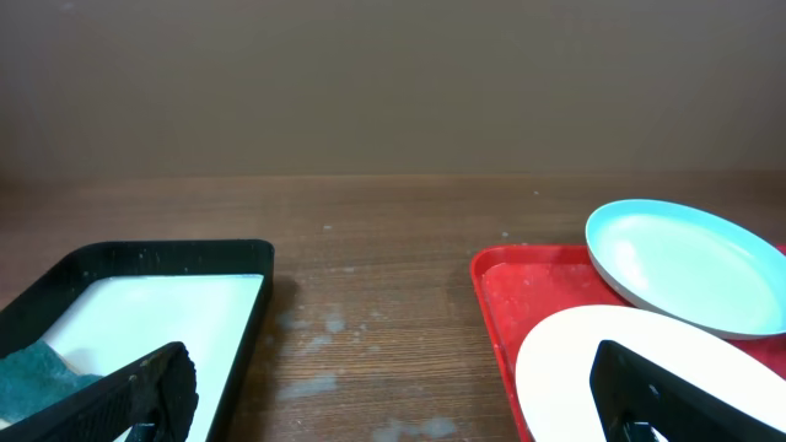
How far forward until the jaws are level with the sponge? [metres] Number only.
Answer: 0.109
Looking down the gripper's axis, how far ahead of the tips is the white plate @ 558,350? [metres] Number only.
Answer: 0.157
Which way must you shift to be aligned with the tray @ 533,280: left or right?
Answer: right
Which horizontal and vertical shift centers the end effector on the sponge? [metres]
Answer: left: 0.224 / down: 0.128
Robot, how far forward along the tool axis is the tray @ 533,280 from your fingertips? [metres] Number only.
Answer: 0.255
Test item: indicate whether the white plate @ 558,350 is located left or right of the gripper.
Answer: right
